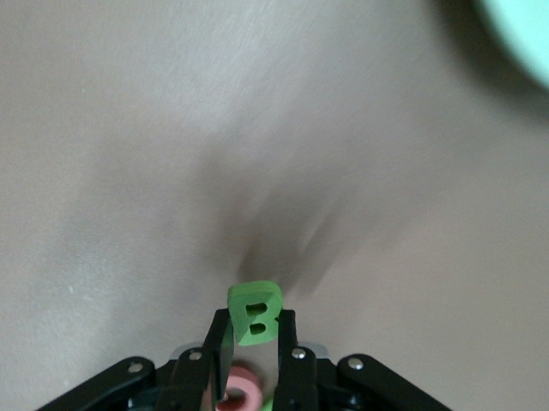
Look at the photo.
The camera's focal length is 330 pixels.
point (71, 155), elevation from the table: 0 cm
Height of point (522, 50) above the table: 2 cm
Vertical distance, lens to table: 16 cm
